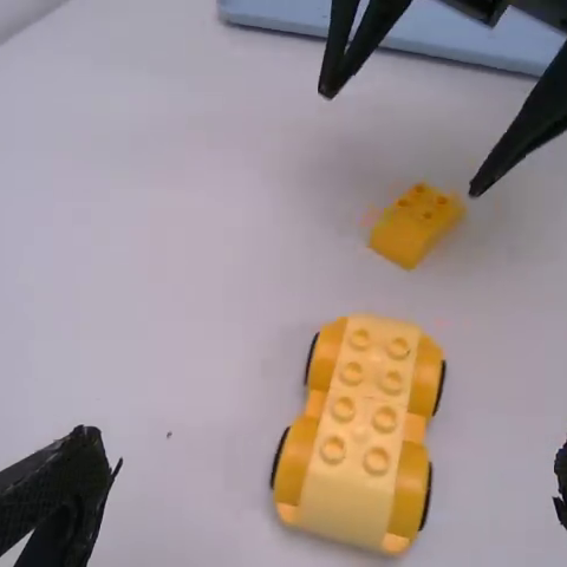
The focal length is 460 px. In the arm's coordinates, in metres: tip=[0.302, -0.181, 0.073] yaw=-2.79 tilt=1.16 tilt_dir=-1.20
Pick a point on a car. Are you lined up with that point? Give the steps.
Car: at (362, 443)
Where the gripper would land if it went straight down: (342, 549)
Offset right in the picture: about 0.008 m
Offset up in the picture: about 0.031 m
Picture right, in the arm's axes = (cos(yaw), sin(yaw)) = (cos(-2.79), sin(-2.79)) = (-0.939, -0.344)
Picture up, in the arm's axes = (-sin(yaw), cos(yaw)) = (0.344, -0.939)
Move = offset right * picture right + offset up * picture up = 0.008 * (-0.939, -0.344) + 0.031 * (0.344, -0.939) = (0.003, -0.032) m
Goal = tip + move = (0.302, -0.181) + (0.003, -0.032) = (0.305, -0.213) m
Distance to move = sqrt(0.003^2 + (-0.032)^2) = 0.032 m
Lined up (within 0.02 m)? 0.032 >= 0.02, so no
